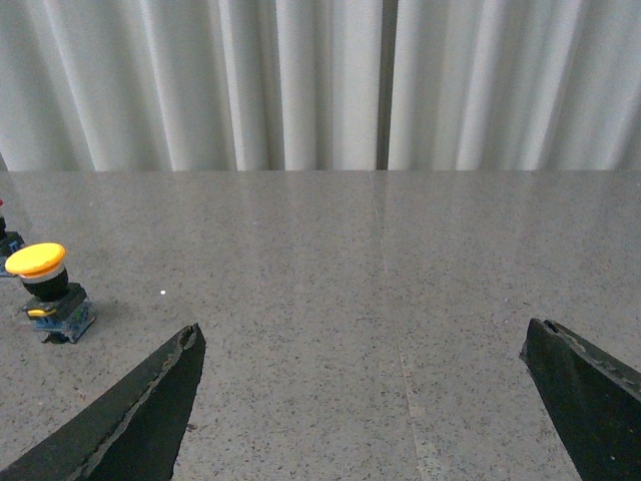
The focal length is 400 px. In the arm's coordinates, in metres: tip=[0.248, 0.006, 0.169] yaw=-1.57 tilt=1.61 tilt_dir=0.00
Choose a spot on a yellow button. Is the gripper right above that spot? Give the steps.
Yellow button: pixel (34, 261)
Where the gripper would land: below the image
Offset right in the image ≈ -0.221 m
Offset up in the image ≈ 0.174 m
Image right, in the arm's axes = (cos(yaw), sin(yaw)) = (cos(-1.57), sin(-1.57)) = (0.001, -1.000)
Image up, in the arm's axes = (-sin(yaw), cos(yaw)) = (1.000, 0.001)
Move = offset right × image right + offset up × image up = -0.221 × (0.001, -1.000) + 0.174 × (1.000, 0.001) = (0.174, 0.221) m
Goal = tip + move = (0.248, 0.006) + (0.174, 0.221) = (0.422, 0.227) m
Distance to move = √(0.174² + 0.221²) = 0.281 m
Lined up (within 0.02 m)? 0.281 ≥ 0.02, so no
